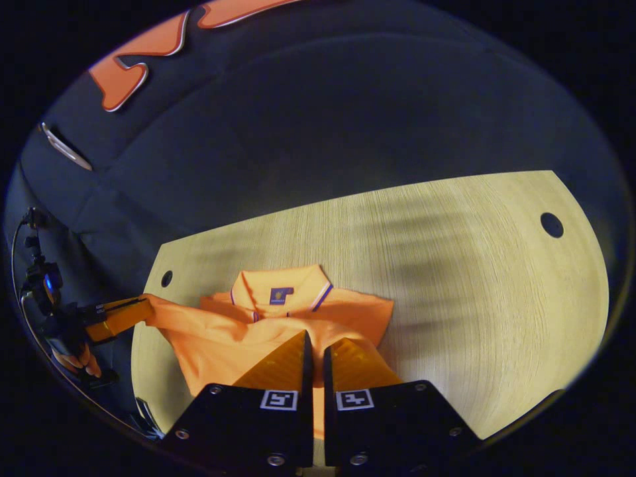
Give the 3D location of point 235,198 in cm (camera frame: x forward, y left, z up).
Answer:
(40.2, 16.7, 9.3)

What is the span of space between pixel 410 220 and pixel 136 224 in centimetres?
72.6

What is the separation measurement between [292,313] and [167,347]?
1.090 feet

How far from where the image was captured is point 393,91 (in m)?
0.187

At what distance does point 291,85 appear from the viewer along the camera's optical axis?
0.188 m

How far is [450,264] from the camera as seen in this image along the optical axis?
24.5 cm

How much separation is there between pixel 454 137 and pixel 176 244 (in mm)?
747

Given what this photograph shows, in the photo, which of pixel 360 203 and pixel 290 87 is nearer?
pixel 290 87

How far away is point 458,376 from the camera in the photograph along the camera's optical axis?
15.1 cm

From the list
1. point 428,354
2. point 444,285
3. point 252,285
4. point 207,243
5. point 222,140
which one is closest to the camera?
point 428,354

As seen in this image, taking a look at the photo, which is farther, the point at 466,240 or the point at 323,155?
the point at 323,155

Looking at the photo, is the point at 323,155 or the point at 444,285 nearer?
the point at 444,285

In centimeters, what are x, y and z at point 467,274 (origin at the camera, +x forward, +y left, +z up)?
(22.6, -19.7, -5.2)

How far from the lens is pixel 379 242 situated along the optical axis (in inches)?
12.25

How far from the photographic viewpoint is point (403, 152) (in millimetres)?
286

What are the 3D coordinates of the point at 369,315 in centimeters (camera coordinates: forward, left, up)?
(24.4, -6.5, -10.8)

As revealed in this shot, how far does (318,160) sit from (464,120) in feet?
0.788

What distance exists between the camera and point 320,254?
33.7 centimetres

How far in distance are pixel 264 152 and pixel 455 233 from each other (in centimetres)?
31.9

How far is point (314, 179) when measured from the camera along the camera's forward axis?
0.357m

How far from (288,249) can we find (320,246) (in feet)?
0.196

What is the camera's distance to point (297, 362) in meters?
0.096

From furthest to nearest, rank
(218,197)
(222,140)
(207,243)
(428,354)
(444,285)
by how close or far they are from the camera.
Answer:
(207,243) > (218,197) > (222,140) > (444,285) > (428,354)
